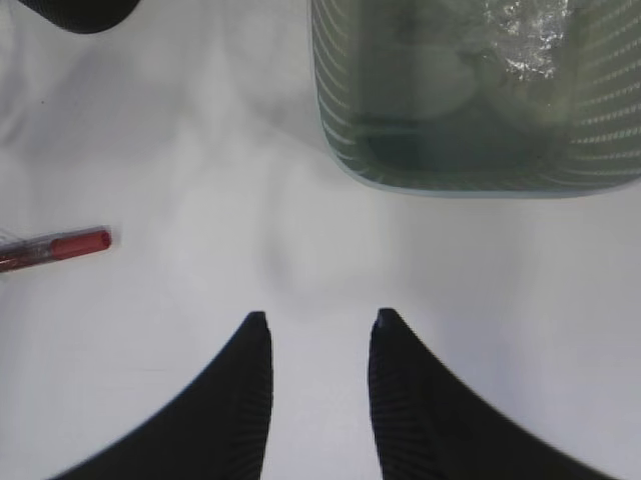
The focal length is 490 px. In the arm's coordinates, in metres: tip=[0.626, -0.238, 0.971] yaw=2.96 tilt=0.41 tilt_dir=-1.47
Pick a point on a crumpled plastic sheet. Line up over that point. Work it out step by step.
Crumpled plastic sheet: at (528, 38)
Where the gripper would land: (348, 252)
Gap right in the image ≈ 0.103 m
Gap up in the image ≈ 0.123 m
Image right, in the arm's axes = (cos(yaw), sin(yaw)) = (cos(2.96), sin(2.96)) = (-0.984, 0.181)
Image up, in the arm's axes = (-sin(yaw), cos(yaw)) = (-0.181, -0.984)
Move = gap right · image right + gap up · image up = 0.103 · (-0.984, 0.181) + 0.123 · (-0.181, -0.984) = (-0.124, -0.102) m
Target = tip + move = (0.626, -0.238) + (-0.124, -0.102) = (0.502, -0.340) m
Length of the move = √((-0.124)² + (-0.102)²) = 0.161 m
Lined up before moving (within 0.02 m)? 0.161 ≥ 0.02, so no
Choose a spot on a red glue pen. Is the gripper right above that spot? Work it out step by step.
Red glue pen: at (60, 247)
Where the gripper would land: (348, 252)
Gap right in the image ≈ -0.177 m
Gap up in the image ≈ 0.004 m
Image right, in the arm's axes = (cos(yaw), sin(yaw)) = (cos(2.96), sin(2.96)) = (-0.984, 0.181)
Image up, in the arm's axes = (-sin(yaw), cos(yaw)) = (-0.181, -0.984)
Move = gap right · image right + gap up · image up = -0.177 · (-0.984, 0.181) + 0.004 · (-0.181, -0.984) = (0.173, -0.036) m
Target = tip + move = (0.626, -0.238) + (0.173, -0.036) = (0.799, -0.274) m
Length of the move = √(0.173² + (-0.036)²) = 0.177 m
Lined up (within 0.02 m)? 0.177 ≥ 0.02, so no
